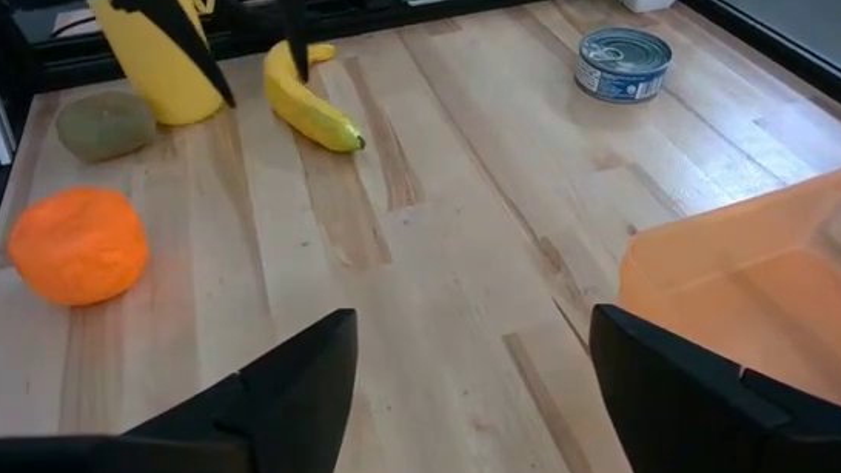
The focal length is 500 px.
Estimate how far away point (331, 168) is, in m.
0.413
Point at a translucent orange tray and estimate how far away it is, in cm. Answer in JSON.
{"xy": [784, 278], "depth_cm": 33.4}
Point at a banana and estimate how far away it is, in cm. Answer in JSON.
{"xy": [319, 120], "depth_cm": 41.7}
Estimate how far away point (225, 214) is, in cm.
38.1
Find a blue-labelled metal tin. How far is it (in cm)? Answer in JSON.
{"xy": [627, 54], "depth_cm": 46.9}
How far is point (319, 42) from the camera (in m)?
0.554
